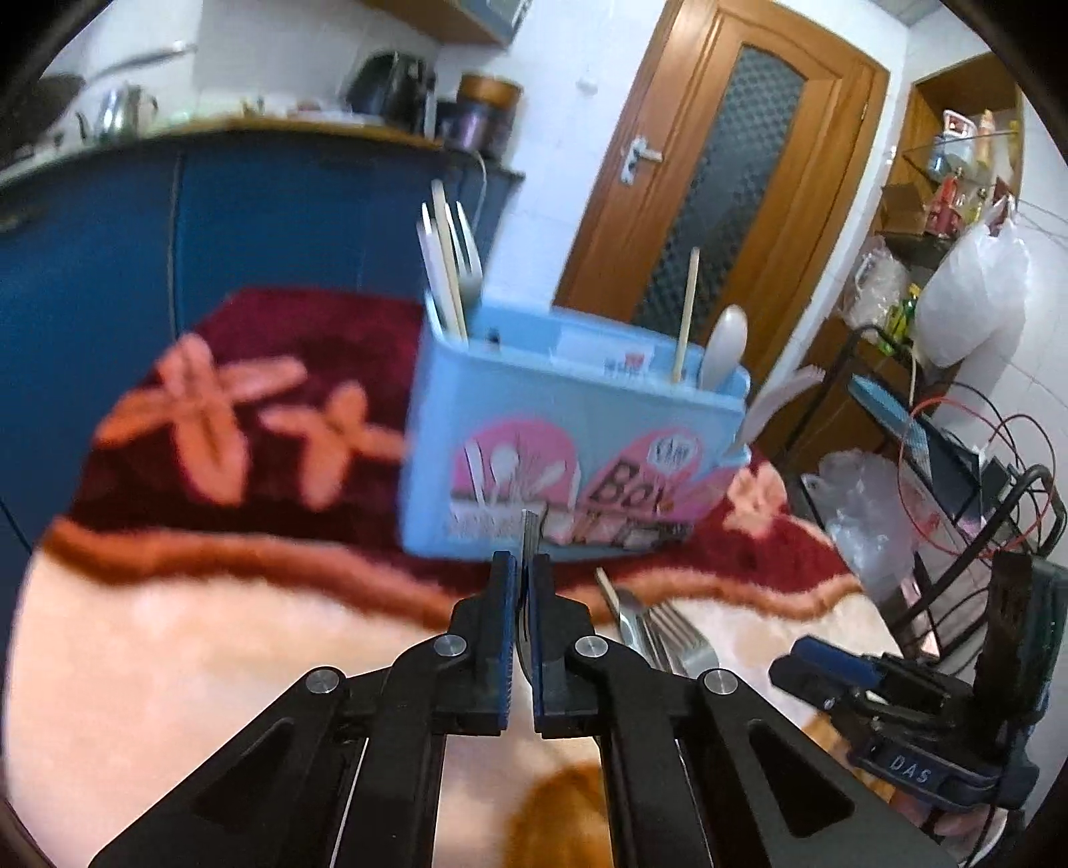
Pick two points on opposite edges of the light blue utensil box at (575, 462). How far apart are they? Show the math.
Actual span ≈ 12.5 cm
Endpoints: (565, 560), (591, 316)
Span in the image = √((591 − 565)² + (560 − 316)²) = 245 px
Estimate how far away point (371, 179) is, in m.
0.661
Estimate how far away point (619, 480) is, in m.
0.183
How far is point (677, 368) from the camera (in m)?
0.227
